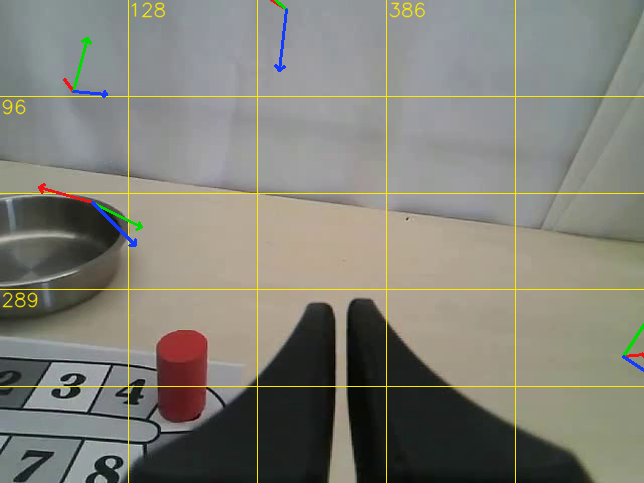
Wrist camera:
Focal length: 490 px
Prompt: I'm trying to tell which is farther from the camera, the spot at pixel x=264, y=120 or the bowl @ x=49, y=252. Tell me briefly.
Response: the spot at pixel x=264, y=120

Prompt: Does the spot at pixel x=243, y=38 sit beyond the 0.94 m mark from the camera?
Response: nope

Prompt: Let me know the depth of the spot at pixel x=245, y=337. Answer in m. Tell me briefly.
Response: 0.438 m or so.

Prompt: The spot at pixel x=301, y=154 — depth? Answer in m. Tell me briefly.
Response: I'd estimate 0.701 m.

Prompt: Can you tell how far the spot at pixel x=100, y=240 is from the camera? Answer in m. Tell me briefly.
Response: 0.531 m from the camera.

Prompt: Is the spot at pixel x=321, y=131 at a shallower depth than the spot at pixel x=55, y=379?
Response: nope

